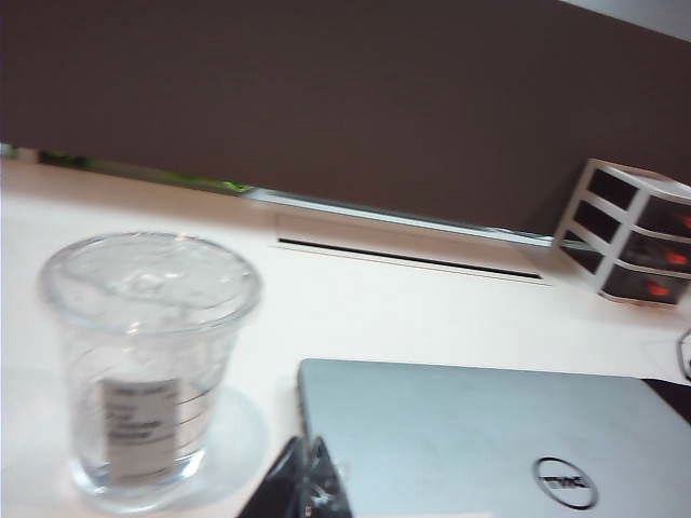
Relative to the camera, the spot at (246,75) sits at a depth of 62 centimetres.
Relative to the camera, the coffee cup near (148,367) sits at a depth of 20 centimetres.
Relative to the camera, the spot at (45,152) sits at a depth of 63 centimetres.
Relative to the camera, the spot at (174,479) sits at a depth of 26 centimetres.
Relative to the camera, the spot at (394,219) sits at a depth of 76 centimetres.
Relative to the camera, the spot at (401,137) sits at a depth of 69 centimetres.
